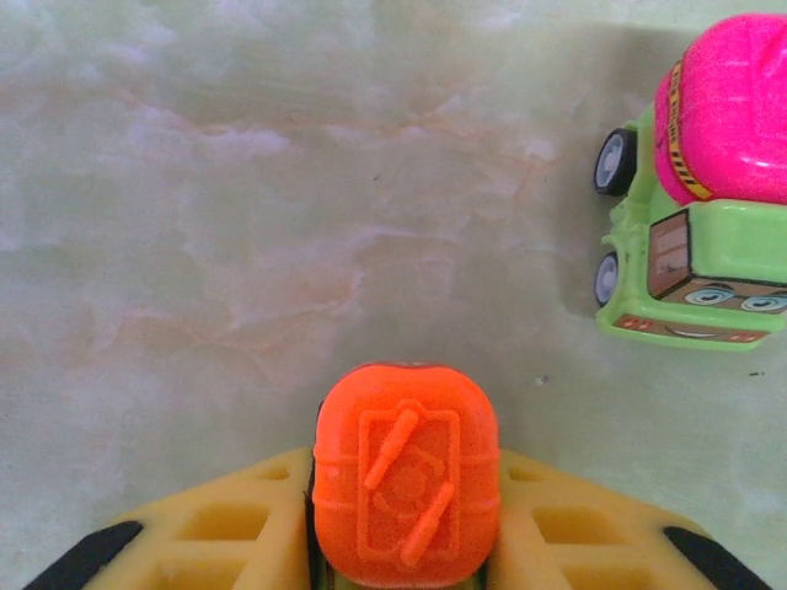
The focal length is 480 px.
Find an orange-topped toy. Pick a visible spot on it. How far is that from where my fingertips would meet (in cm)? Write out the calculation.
Where the fingertips would meet: at (399, 445), depth ≈ 9.5 cm
Orange-topped toy: at (406, 497), depth ≈ 6.5 cm
Forward = object depth - fingertip depth = 6.5 - 9.5 = -3.0 cm
Right of the fingertips ≈ 0.1 cm
Down from the fingertips ≈ -0.2 cm
Total distance = √(forward² + right² + down²) = √((-3.0)² + 0.1² + (-0.2)²) = 3.0 cm
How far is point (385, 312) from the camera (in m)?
0.100
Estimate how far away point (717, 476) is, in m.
0.096
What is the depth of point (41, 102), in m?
0.105
